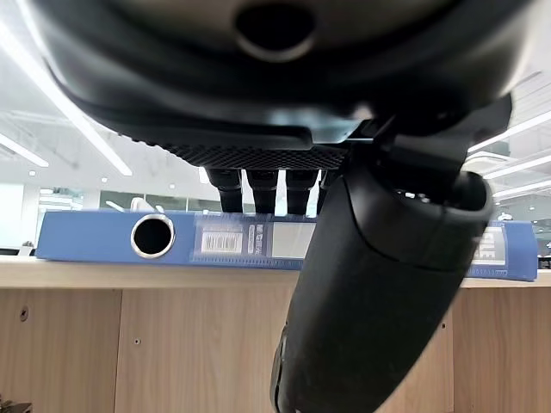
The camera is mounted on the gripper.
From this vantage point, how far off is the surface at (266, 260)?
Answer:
12.6 centimeters
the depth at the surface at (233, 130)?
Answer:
6.2 centimeters
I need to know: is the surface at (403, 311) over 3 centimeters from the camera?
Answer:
Yes
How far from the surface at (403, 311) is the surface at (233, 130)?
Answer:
5.9 centimeters
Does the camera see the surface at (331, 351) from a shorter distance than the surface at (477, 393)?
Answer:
Yes
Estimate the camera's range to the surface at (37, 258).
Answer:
12.8 centimeters
